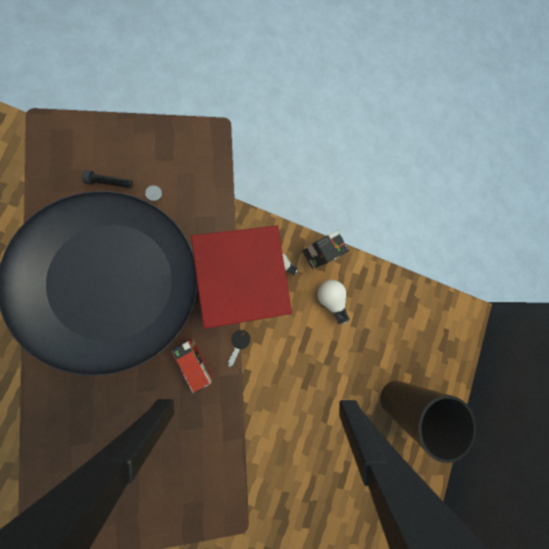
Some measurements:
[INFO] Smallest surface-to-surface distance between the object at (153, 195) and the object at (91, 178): 15 mm
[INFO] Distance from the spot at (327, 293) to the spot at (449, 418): 192 mm
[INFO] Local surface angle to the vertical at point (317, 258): 0°
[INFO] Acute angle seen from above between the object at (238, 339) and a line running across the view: 83°
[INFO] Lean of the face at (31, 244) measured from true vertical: 58°
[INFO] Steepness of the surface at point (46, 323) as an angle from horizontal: 25°
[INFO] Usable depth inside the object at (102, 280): 22 mm
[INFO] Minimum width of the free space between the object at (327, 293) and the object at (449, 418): 101 mm
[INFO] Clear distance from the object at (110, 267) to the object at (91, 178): 18 mm
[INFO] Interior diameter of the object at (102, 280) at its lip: 197 mm
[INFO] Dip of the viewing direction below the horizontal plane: 80°
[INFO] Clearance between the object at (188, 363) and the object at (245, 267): 36 mm
